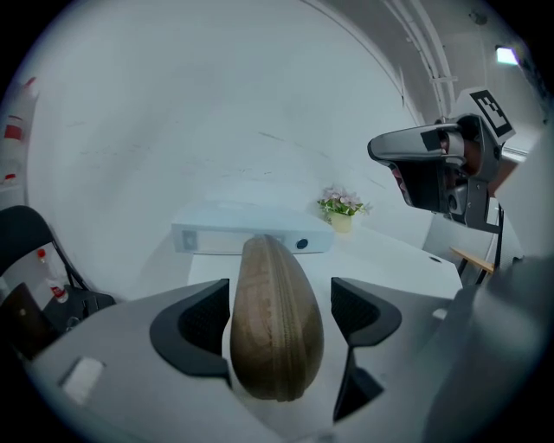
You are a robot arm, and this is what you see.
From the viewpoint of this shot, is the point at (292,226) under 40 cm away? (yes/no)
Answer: Yes
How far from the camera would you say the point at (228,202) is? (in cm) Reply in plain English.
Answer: The camera is 40.3 cm from the point at (228,202).
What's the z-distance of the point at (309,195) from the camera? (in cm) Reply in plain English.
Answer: Roughly 54.2 cm.
